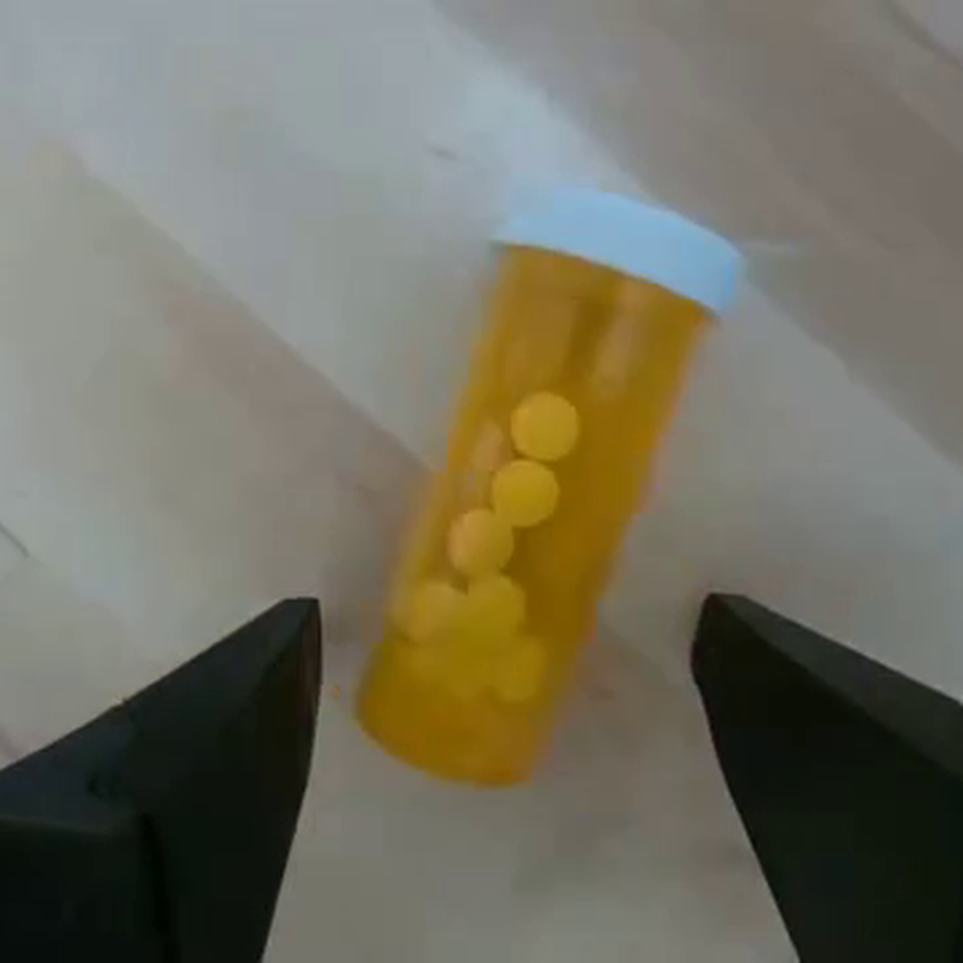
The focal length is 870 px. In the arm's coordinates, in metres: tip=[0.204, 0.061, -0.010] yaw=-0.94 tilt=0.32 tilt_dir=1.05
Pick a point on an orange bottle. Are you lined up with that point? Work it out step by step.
Orange bottle: at (539, 509)
Going straight down, the gripper lands at: (521, 632)
Offset right in the picture ≈ 0.002 m
Offset up in the picture ≈ 0.017 m
Picture right, in the arm's axes = (cos(yaw), sin(yaw)) = (cos(-0.94), sin(-0.94)) = (0.590, -0.808)
Picture up, in the arm's axes = (-sin(yaw), cos(yaw)) = (0.808, 0.590)
Move = offset right × picture right + offset up × picture up = 0.002 × (0.590, -0.808) + 0.017 × (0.808, 0.590) = (0.015, 0.008) m
New position = tip + move = (0.204, 0.061) + (0.015, 0.008) = (0.219, 0.069) m
Distance to move = √(0.015² + 0.008²) = 0.017 m
Lined up (within 0.02 m)? 0.017 < 0.02, so yes
